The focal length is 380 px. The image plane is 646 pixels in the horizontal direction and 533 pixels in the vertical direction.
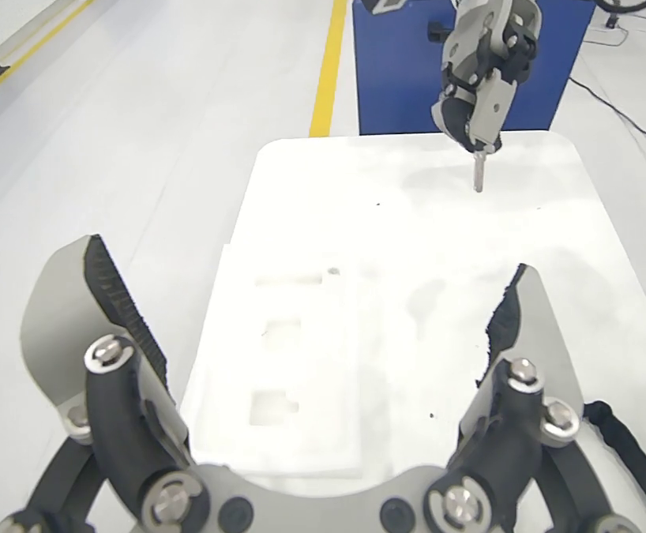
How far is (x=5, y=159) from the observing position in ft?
6.346

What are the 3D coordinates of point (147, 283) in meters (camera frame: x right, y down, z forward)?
(-0.633, 0.060, 1.356)

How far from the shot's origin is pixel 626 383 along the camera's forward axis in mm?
429

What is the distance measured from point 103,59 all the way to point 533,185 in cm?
295.4

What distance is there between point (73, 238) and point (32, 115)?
1.265 meters

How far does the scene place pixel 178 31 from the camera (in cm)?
259.9

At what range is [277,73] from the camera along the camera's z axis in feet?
6.869

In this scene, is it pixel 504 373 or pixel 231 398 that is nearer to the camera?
pixel 504 373

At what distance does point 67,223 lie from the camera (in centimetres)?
158.4

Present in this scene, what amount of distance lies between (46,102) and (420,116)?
99.96 inches

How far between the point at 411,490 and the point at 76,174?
2.156 metres

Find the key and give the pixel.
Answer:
(478, 174)

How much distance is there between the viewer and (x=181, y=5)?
2883mm

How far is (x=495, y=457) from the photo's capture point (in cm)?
7.1

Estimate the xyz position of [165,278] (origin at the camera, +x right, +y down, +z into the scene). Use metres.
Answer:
(-0.568, 0.043, 1.359)

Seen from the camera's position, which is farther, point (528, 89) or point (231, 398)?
point (528, 89)

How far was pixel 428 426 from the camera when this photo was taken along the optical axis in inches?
17.02

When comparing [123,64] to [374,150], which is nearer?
[374,150]
